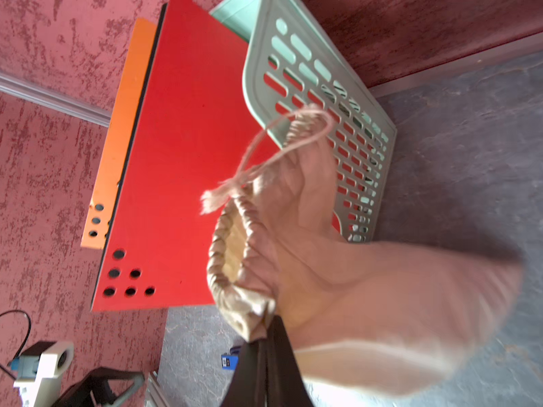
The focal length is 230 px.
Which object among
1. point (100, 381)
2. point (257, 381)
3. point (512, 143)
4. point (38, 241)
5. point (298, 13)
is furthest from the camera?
point (38, 241)

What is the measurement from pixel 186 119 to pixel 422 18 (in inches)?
11.60

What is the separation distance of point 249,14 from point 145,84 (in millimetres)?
98

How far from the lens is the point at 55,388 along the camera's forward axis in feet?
0.992

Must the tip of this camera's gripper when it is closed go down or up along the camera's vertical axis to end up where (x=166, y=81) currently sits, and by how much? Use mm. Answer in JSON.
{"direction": "up", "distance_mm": 135}

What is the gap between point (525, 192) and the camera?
0.814 ft

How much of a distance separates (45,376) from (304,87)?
17.48 inches

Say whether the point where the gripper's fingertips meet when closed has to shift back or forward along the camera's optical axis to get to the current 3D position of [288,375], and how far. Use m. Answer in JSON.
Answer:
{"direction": "back", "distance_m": 0.030}

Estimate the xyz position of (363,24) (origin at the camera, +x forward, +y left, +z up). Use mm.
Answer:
(283, -114, 207)

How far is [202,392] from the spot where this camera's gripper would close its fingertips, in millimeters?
615

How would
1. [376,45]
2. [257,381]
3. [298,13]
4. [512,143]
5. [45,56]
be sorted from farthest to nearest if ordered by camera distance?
[45,56]
[376,45]
[512,143]
[298,13]
[257,381]

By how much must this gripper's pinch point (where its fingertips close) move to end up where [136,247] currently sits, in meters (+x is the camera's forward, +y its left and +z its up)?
(0.084, 0.106, 0.016)

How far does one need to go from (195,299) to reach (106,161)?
0.536ft

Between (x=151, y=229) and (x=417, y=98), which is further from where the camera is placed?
(x=417, y=98)

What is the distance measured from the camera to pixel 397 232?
12.67 inches

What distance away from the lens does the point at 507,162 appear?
260mm

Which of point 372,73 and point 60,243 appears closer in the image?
point 372,73

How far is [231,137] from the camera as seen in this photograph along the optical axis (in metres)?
0.208

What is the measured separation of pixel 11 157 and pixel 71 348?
484 millimetres

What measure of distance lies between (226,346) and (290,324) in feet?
1.589

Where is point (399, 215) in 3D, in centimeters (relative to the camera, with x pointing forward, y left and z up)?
(32.3, -17.7, -1.5)

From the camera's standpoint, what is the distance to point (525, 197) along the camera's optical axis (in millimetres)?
247

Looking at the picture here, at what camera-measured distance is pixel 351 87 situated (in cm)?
23.4

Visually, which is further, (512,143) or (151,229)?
(512,143)

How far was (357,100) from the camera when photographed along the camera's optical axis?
0.809 feet

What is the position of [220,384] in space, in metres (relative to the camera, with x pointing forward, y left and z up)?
(0.515, 0.117, -0.379)

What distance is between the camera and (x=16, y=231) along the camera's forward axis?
523 mm
